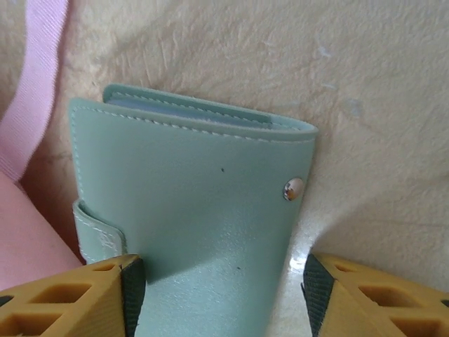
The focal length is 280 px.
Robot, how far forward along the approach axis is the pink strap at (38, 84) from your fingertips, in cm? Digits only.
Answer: 6.6
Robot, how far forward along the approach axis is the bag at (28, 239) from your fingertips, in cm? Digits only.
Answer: 2.7
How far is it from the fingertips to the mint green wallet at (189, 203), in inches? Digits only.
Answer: 1.1
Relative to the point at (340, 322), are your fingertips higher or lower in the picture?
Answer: higher
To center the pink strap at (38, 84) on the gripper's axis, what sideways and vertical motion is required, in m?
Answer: 0.090 left, 0.049 up
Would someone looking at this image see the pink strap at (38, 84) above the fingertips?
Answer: yes
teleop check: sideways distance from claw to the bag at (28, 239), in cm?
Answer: 9.0 left
